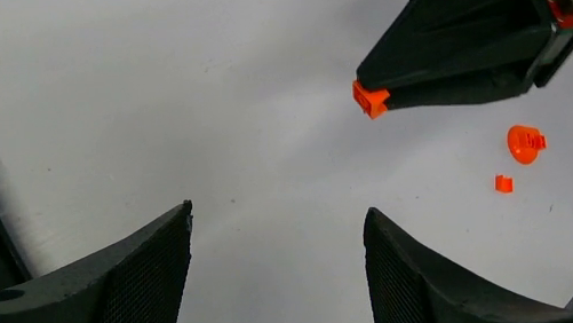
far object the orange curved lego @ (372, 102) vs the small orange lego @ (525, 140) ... small orange lego
